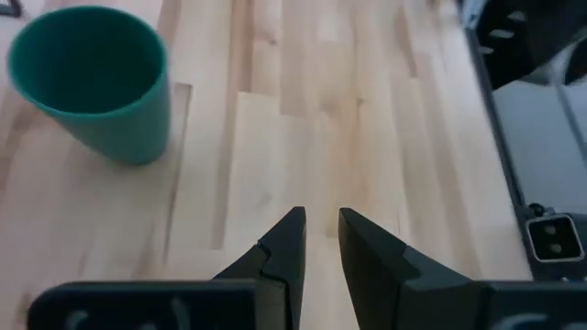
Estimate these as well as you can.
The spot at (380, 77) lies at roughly 36.2 cm from the camera.
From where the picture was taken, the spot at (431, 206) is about 31.1 cm away.
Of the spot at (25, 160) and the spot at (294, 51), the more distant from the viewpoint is the spot at (294, 51).
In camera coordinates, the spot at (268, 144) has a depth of 29.2 cm.
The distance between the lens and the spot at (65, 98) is 19.8 cm.
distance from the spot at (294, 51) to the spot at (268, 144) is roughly 12.6 cm
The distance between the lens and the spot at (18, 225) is 21.4 cm.
